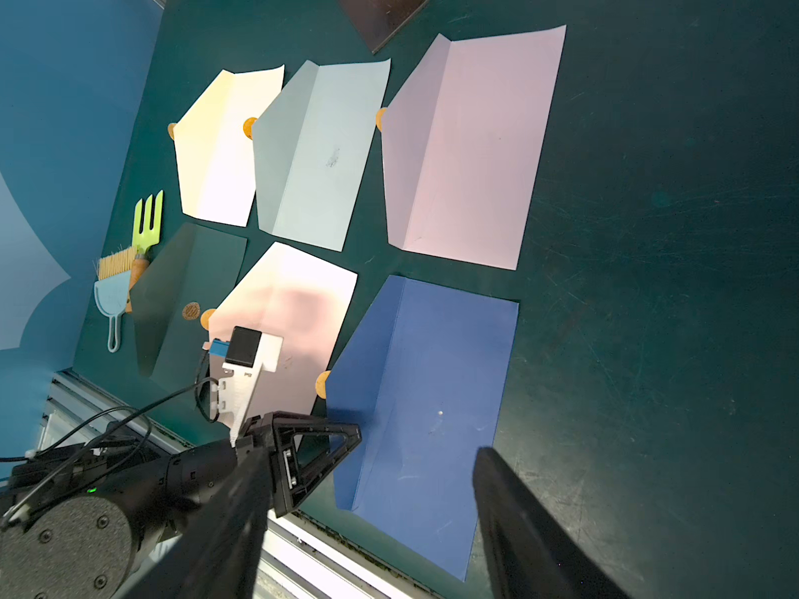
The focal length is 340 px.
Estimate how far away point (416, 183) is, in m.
0.358
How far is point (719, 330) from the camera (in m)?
0.237
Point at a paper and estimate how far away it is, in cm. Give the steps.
Pixel: (466, 115)
Edges: (436, 255), (482, 38)
Size in pixels = √((482 − 436)² + (255 − 38)²) = 222 px
Actual size ≈ 22.1 cm
Distance = focal length × actual size / size in pixels = 340 × 22.1 / 222 = 33.8 cm
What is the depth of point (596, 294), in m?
0.273
